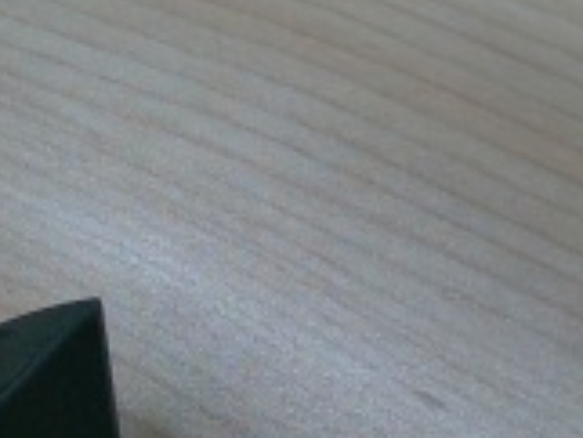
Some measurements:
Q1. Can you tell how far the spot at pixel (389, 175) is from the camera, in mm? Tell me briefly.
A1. From where the picture was taken, the spot at pixel (389, 175) is about 115mm away.

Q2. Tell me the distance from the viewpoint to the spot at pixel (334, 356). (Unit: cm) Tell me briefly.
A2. The spot at pixel (334, 356) has a depth from the camera of 10.3cm.

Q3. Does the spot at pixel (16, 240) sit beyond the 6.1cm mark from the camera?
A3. yes

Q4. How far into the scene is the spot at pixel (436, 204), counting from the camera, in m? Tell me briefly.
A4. The distance between the lens and the spot at pixel (436, 204) is 0.112m.

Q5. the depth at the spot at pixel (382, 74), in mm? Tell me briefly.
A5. From the viewpoint of this photo, the spot at pixel (382, 74) is 125mm away.

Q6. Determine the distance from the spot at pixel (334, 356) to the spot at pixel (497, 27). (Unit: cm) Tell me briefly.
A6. From the spot at pixel (334, 356) to the spot at pixel (497, 27) it is 6.2cm.

